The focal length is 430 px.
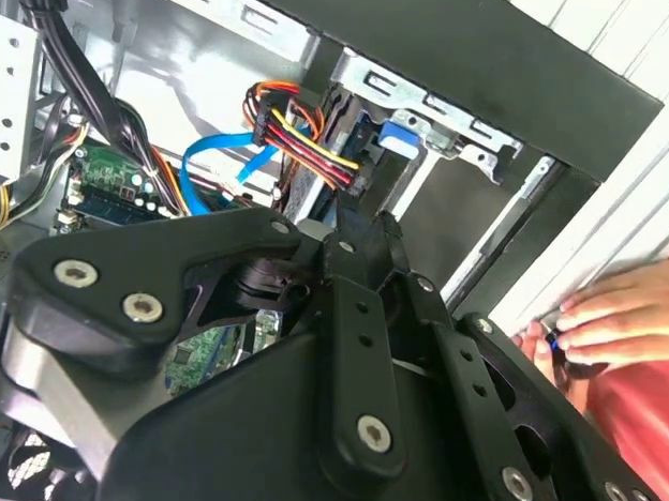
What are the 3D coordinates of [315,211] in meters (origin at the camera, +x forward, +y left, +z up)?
(0.207, 0.009, 0.019)

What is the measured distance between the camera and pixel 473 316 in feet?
0.410

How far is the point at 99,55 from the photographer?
9.35 inches

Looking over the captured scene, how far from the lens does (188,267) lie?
85mm

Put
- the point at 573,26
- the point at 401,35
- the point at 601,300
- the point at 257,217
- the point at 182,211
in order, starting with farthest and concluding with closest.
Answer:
the point at 601,300
the point at 573,26
the point at 182,211
the point at 401,35
the point at 257,217

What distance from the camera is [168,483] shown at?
5.3 centimetres

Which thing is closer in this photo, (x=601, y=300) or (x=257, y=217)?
(x=257, y=217)

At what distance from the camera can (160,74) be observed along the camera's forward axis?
0.303 meters

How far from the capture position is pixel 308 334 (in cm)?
9.0

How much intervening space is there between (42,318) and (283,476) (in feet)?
0.145

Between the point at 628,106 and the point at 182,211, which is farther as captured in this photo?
the point at 182,211

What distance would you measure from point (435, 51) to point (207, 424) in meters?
0.138

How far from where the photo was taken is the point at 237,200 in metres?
0.295

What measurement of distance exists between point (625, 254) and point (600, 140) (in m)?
0.321

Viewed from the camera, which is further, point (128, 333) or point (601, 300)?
point (601, 300)

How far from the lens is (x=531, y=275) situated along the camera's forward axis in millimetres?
428

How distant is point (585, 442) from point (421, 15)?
13.2 centimetres

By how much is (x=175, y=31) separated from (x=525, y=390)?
30.5cm

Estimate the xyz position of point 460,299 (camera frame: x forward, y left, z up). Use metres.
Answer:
(0.209, -0.062, -0.024)

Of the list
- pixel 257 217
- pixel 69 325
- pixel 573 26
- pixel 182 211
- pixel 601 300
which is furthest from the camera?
pixel 601 300

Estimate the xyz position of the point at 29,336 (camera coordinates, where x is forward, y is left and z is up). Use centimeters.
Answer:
(6.7, 4.9, -1.4)

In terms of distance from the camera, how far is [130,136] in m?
0.247

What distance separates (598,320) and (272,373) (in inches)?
16.87
